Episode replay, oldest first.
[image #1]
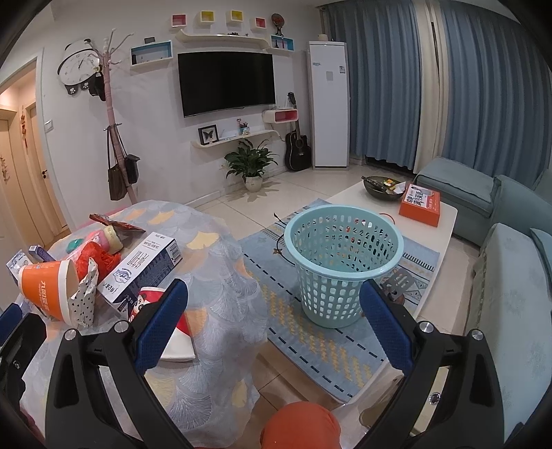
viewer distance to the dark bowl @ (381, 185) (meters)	1.11
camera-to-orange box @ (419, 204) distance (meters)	0.90
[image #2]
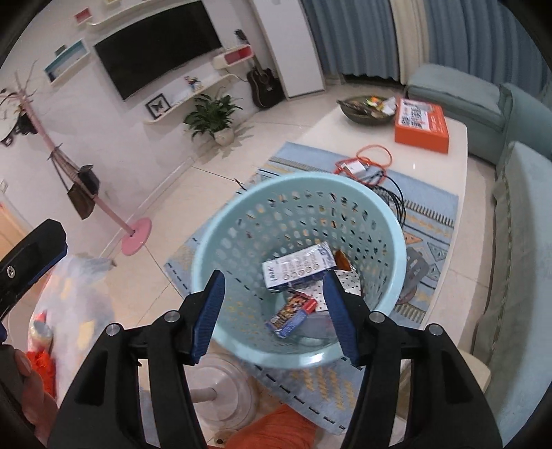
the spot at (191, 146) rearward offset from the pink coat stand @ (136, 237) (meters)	0.37
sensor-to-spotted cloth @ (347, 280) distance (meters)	0.37
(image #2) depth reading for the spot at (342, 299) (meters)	0.09
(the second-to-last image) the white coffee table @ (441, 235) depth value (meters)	0.80
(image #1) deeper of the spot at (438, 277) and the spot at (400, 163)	spot at (400, 163)
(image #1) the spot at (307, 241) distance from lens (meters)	0.57
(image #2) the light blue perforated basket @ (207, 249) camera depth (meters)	0.29
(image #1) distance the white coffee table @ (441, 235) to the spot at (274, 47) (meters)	2.47
